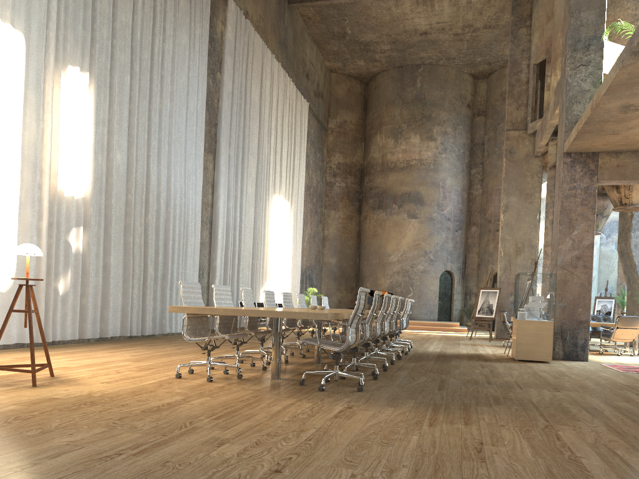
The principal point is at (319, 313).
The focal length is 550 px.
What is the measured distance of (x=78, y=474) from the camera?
2.54m

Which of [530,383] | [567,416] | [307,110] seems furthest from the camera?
[307,110]

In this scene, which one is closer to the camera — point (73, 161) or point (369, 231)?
point (73, 161)

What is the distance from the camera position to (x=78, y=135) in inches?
349

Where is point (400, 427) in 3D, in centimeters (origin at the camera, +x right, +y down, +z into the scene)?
(57, 80, 383)

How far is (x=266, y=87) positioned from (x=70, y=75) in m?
9.13

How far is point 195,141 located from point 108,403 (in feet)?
32.1

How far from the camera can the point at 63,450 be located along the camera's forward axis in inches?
115

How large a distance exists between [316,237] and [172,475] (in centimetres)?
2202

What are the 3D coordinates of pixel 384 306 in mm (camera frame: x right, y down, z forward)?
(848, -92, 7133)

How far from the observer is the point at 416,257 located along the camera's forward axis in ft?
79.2

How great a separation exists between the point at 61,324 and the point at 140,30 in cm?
574

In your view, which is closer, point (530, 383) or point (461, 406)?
point (461, 406)

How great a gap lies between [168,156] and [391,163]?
14.9 metres

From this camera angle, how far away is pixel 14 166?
7613mm

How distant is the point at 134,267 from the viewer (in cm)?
1052

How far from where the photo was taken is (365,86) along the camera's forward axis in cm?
2638

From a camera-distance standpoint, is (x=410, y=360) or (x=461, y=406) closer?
(x=461, y=406)

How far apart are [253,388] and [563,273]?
727 centimetres

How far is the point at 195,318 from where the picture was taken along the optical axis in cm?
586

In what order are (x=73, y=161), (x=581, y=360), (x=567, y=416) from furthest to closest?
(x=581, y=360) → (x=73, y=161) → (x=567, y=416)

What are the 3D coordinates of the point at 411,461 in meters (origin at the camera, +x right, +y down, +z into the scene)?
(0.50, 0.81, 3.00)

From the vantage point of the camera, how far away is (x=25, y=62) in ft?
25.3
